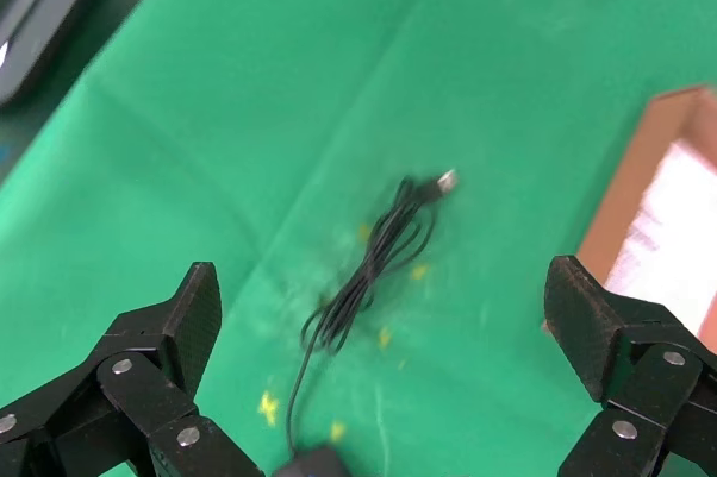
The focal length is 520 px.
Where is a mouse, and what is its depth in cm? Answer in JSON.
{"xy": [315, 472], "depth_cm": 38.2}
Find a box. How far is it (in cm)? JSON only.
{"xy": [715, 240], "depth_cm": 51.0}
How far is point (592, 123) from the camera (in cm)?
45.8
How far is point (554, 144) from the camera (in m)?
0.45
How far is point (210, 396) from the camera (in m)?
0.36
